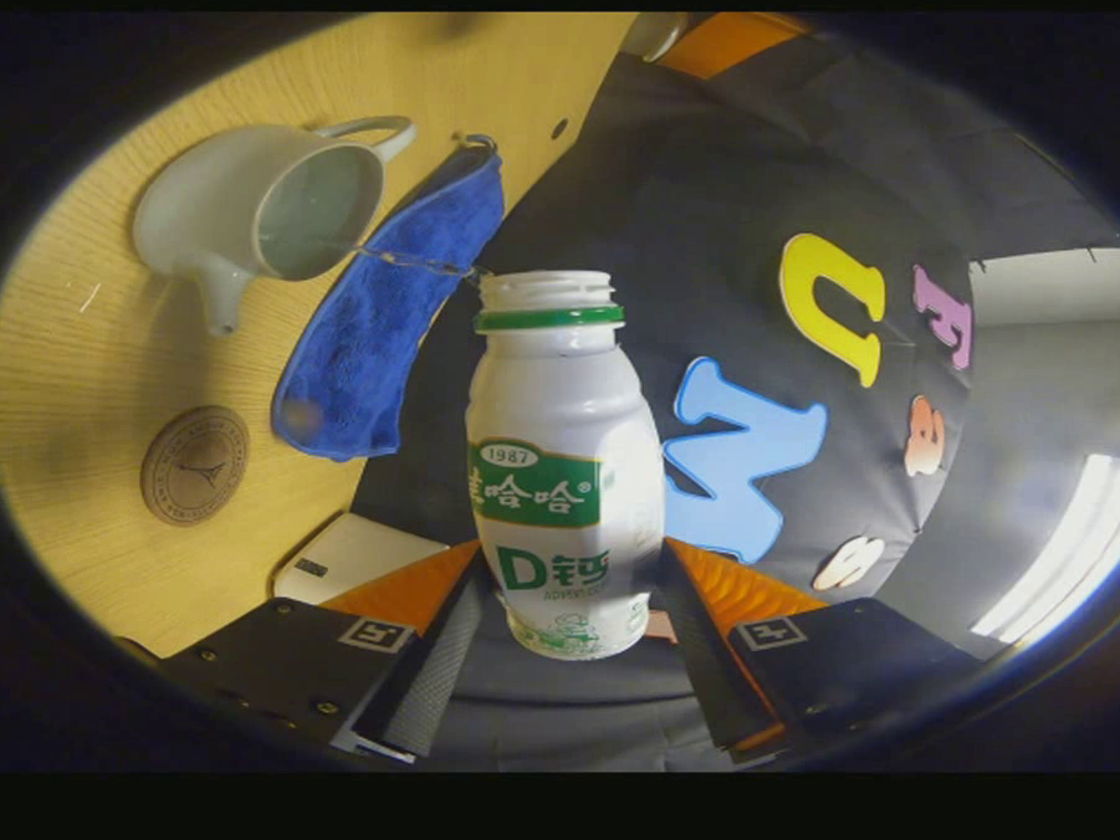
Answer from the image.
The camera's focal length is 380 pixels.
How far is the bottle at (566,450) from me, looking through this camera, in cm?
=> ~9.3 cm
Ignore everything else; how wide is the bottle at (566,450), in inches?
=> ~2.2 in
